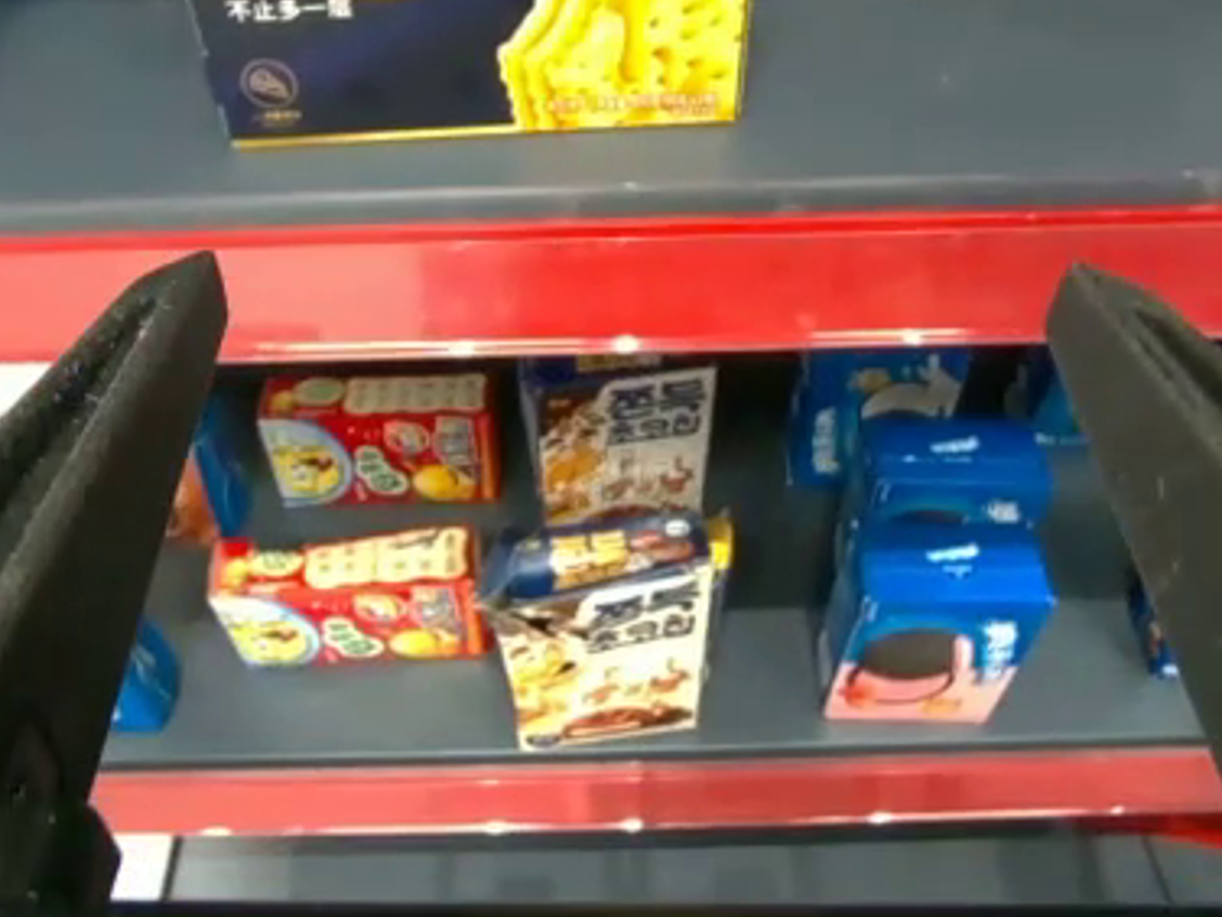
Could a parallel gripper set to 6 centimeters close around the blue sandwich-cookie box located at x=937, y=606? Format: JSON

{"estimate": false}

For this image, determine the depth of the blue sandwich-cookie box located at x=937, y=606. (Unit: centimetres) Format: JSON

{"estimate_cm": 54.5}

